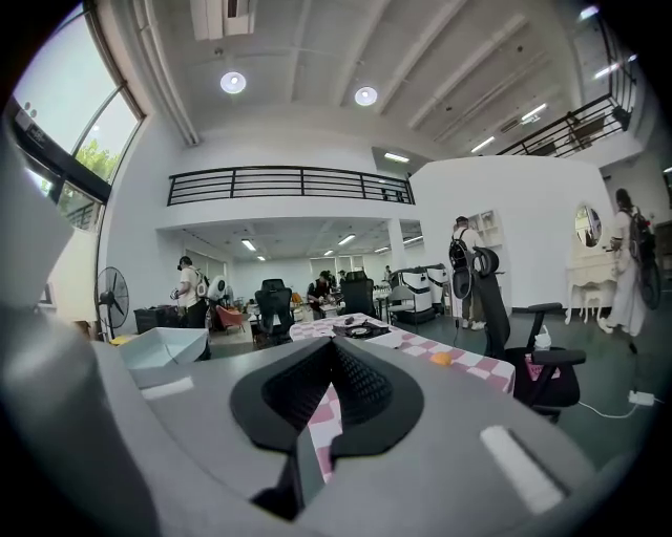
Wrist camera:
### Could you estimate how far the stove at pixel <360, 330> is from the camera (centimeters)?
roughly 72.0 centimeters

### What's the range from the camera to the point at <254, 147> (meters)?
roughly 3.179 meters

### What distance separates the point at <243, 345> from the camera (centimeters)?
roughly 279.0 centimeters

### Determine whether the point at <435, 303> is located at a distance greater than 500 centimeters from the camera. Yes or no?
no

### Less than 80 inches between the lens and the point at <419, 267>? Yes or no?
no

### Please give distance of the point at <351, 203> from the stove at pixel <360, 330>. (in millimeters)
roughly 3226 millimeters

